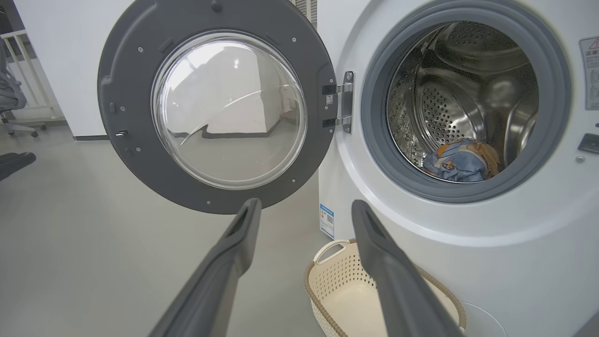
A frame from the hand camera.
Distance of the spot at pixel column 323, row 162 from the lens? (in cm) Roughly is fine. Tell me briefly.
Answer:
Measured from the camera, the spot at pixel column 323, row 162 is 65 centimeters away.
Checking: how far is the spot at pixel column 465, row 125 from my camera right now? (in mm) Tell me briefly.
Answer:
From the lens, the spot at pixel column 465, row 125 is about 653 millimeters away.
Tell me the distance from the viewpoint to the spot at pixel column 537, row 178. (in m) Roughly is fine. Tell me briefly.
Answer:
The z-distance from the camera to the spot at pixel column 537, row 178 is 0.30 meters.
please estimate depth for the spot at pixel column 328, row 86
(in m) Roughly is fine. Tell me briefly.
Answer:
The spot at pixel column 328, row 86 has a depth from the camera of 0.48 meters.
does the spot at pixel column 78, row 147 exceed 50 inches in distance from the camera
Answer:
Yep.
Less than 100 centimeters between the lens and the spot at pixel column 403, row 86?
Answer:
Yep.
